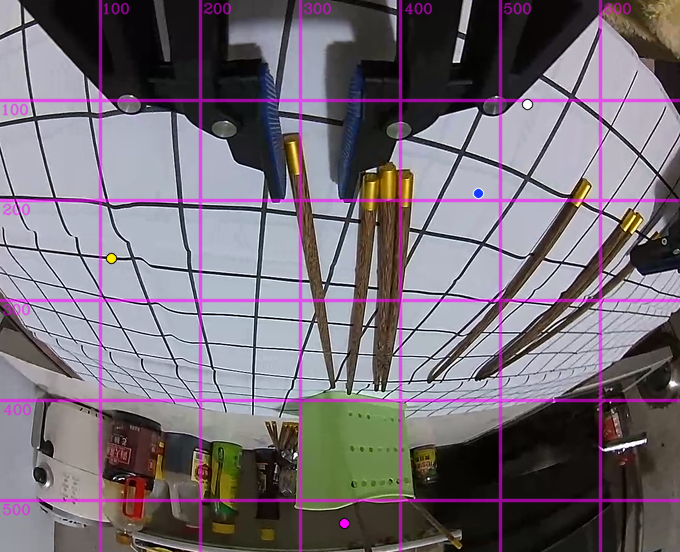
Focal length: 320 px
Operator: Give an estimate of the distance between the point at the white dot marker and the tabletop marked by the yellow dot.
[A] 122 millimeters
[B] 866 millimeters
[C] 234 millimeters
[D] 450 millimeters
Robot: C
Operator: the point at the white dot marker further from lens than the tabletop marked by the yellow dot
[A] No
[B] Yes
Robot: A
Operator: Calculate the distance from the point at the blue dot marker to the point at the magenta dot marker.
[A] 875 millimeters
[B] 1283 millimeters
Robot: A
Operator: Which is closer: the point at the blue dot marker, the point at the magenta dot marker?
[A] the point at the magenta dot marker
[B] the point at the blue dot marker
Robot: B
